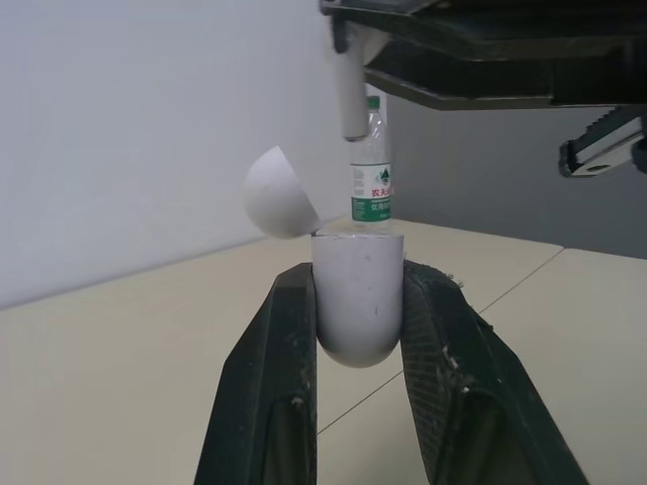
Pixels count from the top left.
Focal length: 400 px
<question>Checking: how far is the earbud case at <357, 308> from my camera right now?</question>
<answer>Roughly 8.0 centimetres.</answer>
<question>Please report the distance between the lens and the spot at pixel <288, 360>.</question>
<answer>That's 6.3 centimetres.</answer>
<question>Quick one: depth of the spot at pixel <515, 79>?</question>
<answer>Maybe 9.5 centimetres.</answer>
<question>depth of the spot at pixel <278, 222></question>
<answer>Close to 9.5 centimetres.</answer>
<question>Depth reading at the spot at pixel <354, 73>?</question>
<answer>The camera is 8.1 centimetres from the spot at pixel <354, 73>.</answer>
